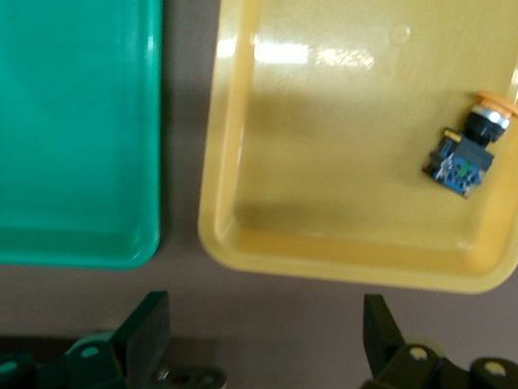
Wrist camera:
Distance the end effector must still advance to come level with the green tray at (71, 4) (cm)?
12.3 cm
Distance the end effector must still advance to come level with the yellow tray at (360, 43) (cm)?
13.9 cm
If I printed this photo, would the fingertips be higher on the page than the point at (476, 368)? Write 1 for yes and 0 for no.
1
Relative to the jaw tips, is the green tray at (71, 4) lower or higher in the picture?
Higher
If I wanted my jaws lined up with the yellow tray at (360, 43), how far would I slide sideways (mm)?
Right 62 mm
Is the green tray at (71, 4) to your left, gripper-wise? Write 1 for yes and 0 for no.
1
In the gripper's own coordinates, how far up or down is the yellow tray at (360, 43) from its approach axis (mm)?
Up 142 mm
